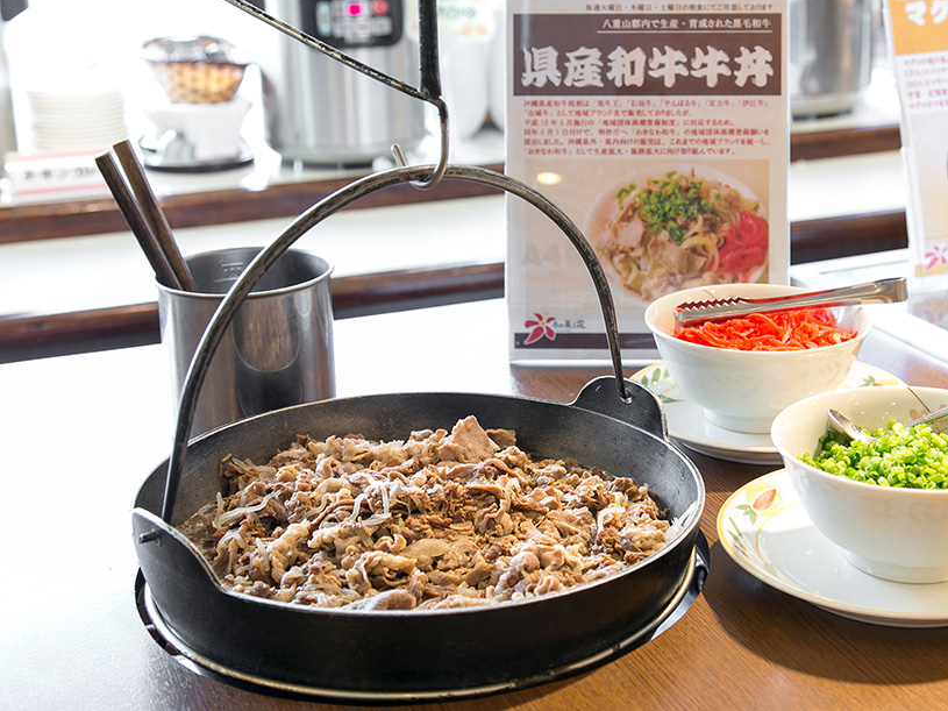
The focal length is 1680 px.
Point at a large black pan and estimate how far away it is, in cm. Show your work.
Position in the image: (415, 635)
Edge pixels: (137, 555), (704, 489)
Apparent size = sqrt((704 - 137)^2 + (555 - 489)^2) = 571 px
True size ≈ 32.9 cm
Depth = focal length * true size / apparent size = 1680 * 32.9 / 571 = 96.8 cm
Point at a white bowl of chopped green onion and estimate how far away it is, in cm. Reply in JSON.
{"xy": [916, 476], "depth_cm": 100.7}
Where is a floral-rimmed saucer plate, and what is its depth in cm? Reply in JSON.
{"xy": [877, 601], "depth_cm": 101.4}
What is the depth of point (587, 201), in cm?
141.6
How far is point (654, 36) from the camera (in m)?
1.388
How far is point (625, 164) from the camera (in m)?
1.408
